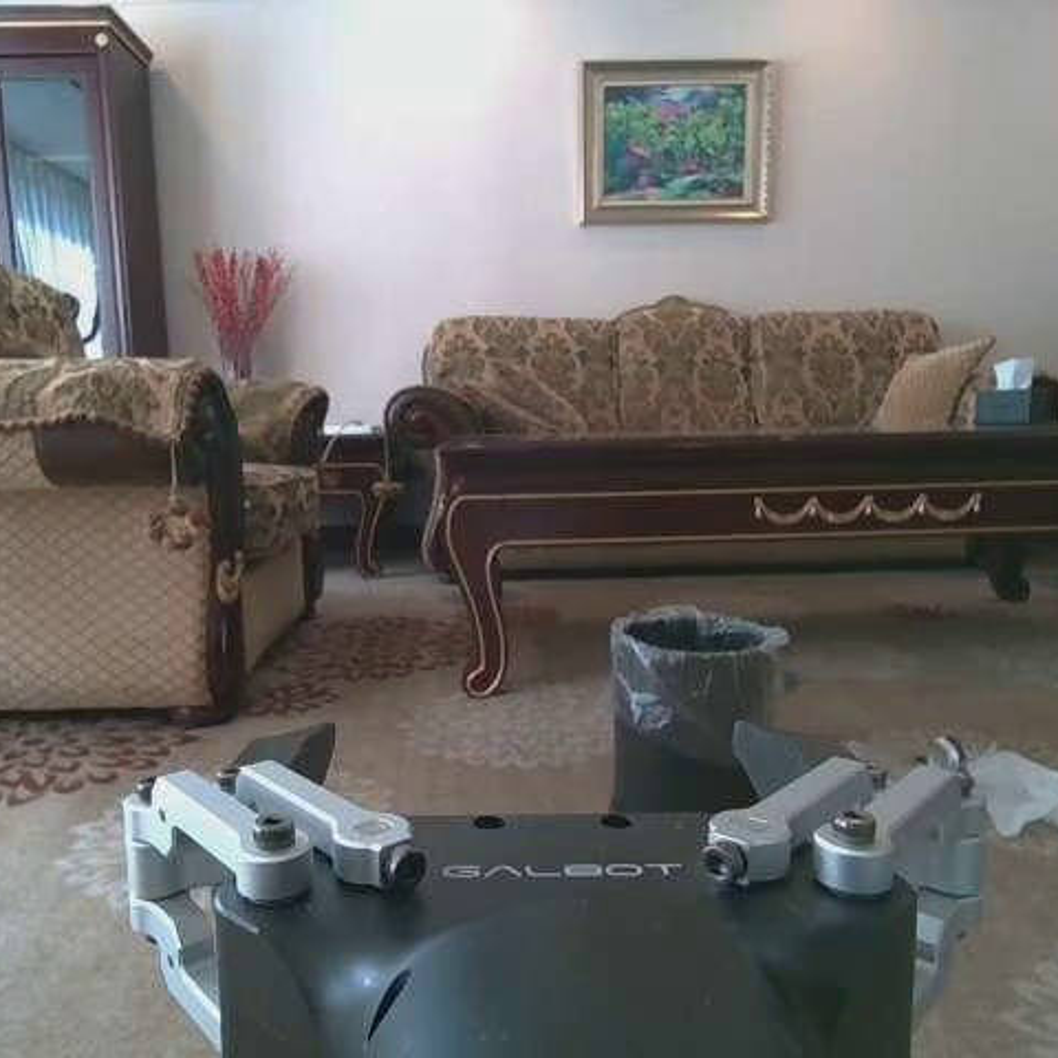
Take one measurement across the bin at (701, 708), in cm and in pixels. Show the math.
True size ≈ 20.1 cm
Edges: (614, 706), (772, 710)
Size in pixels = √((772 − 614)² + (710 − 706)²) = 158 px
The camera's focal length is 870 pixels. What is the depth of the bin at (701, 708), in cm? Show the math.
Depth = focal length × true size ÷ size in pixels = 870 × 20.1 ÷ 158 = 110.7 cm
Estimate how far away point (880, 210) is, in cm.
364.5
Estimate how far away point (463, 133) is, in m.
3.594
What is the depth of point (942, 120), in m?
3.597
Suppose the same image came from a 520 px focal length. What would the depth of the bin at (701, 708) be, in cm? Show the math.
Depth = focal length × true size ÷ size in pixels = 520 × 20.1 ÷ 158 = 66.2 cm
